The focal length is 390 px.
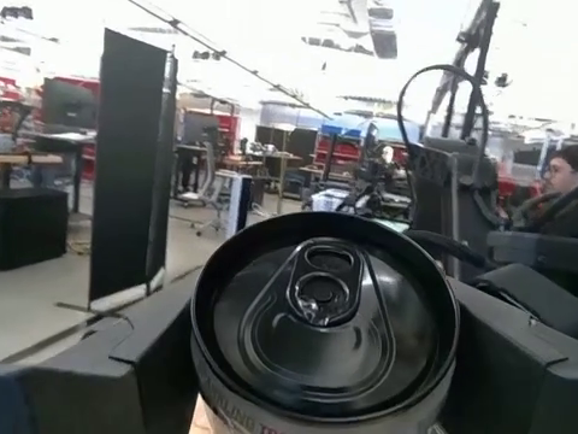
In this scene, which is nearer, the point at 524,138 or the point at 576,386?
the point at 576,386

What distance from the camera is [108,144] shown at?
2.515 m

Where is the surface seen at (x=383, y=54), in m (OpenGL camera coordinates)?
(1.123, 1.930, -4.661)

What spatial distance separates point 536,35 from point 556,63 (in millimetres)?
367

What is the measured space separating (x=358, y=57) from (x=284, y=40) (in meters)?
0.946

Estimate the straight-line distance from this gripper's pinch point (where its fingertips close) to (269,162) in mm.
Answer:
4901

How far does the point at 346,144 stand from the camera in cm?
481.5

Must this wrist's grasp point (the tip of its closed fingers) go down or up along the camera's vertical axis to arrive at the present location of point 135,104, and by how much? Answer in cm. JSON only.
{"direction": "up", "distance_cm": 76.0}

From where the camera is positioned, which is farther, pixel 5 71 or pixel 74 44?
pixel 74 44

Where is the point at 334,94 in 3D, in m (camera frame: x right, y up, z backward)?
(0.573, 1.561, -5.001)

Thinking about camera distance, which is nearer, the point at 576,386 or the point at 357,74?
the point at 576,386

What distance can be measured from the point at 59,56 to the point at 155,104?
268.9 cm

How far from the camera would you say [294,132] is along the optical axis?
4922 millimetres

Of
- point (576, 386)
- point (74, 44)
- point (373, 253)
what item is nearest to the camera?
point (576, 386)

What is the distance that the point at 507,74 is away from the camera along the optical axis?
4163 mm

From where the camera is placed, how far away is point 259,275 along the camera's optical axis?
89mm

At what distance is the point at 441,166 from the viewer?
41.0 centimetres

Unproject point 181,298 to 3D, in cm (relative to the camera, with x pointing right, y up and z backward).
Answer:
(-2.3, -1.8, -8.4)

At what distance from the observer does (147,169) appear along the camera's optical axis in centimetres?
275.7

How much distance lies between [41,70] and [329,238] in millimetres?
5310

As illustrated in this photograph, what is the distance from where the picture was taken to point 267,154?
4967mm

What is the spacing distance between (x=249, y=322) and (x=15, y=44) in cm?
543.9

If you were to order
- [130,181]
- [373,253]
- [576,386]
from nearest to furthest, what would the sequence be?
[576,386]
[373,253]
[130,181]

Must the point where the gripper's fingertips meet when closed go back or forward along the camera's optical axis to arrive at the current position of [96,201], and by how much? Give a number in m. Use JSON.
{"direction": "forward", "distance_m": 2.469}

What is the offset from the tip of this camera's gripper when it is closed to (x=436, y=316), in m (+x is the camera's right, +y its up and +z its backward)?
(0.025, -0.003, 0.019)

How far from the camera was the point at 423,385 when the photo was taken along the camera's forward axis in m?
0.072

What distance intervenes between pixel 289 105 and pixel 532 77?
2753mm
